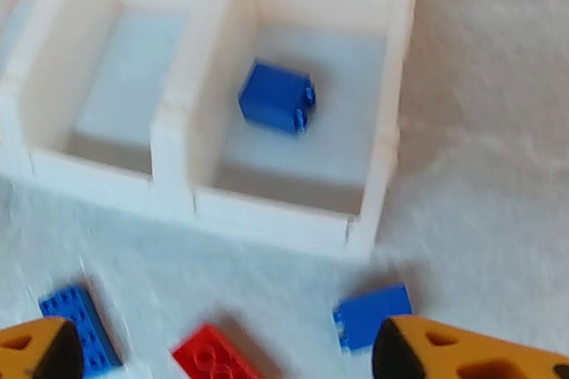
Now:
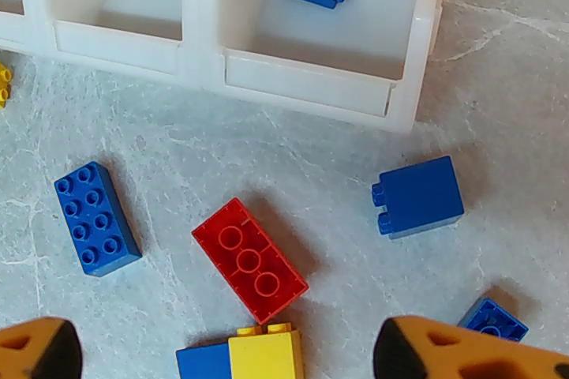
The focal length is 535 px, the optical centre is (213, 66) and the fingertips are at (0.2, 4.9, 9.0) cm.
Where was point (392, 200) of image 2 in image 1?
[350, 322]
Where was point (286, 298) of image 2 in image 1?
out of view
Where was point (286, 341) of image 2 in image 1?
out of view
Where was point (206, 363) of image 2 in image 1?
out of view
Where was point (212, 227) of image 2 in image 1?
[187, 347]
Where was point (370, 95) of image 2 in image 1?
[331, 230]
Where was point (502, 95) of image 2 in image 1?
[456, 214]
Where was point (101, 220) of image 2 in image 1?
[84, 338]
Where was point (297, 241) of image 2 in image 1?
[265, 355]
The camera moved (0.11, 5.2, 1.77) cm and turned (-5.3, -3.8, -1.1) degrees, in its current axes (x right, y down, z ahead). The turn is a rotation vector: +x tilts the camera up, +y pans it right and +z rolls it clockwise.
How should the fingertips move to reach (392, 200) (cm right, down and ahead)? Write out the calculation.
Match in image 1: (350, 322)
Lens distortion: too large to triangulate
Estimated depth ≈ 24.7 cm
Right of the camera ≈ 8.8 cm
Down from the camera ≈ 6.6 cm
From the fingertips = (right, down, depth) - fingertips = (8.8, 6.6, 24.7) - (0.2, 4.9, 9.0) = (8.6, 1.7, 15.7) cm
Between the fingers? no
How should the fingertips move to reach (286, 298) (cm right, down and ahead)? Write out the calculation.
Match in image 1: out of view, so can't triangulate
Estimated depth ≈ 25.2 cm
Right of the camera ≈ 3.7 cm
Down from the camera ≈ 11.9 cm
From the fingertips = (right, down, depth) - fingertips = (3.7, 11.9, 25.2) - (0.2, 4.9, 9.0) = (3.5, 7.0, 16.2) cm
Between the fingers? no
